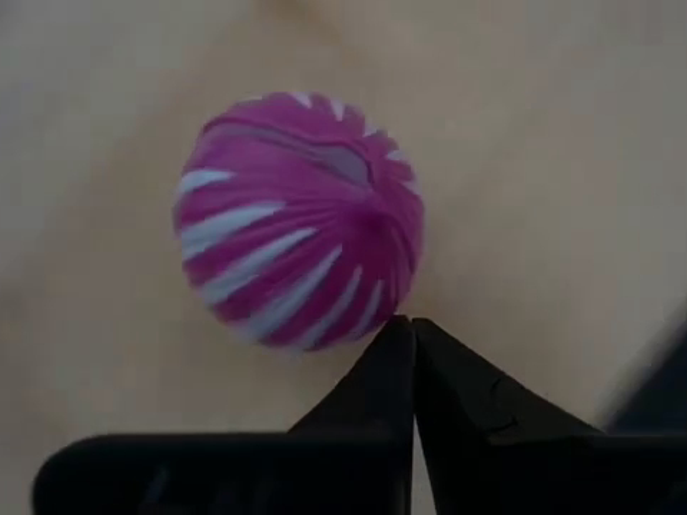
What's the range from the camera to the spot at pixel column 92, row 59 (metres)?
0.135 m

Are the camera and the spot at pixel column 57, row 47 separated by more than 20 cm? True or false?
false

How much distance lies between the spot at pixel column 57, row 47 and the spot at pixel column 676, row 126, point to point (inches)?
7.4 in

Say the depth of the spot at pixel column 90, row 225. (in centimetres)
13.5 cm

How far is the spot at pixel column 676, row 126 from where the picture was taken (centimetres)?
14.2 cm

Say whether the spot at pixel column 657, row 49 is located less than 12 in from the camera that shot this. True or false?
true

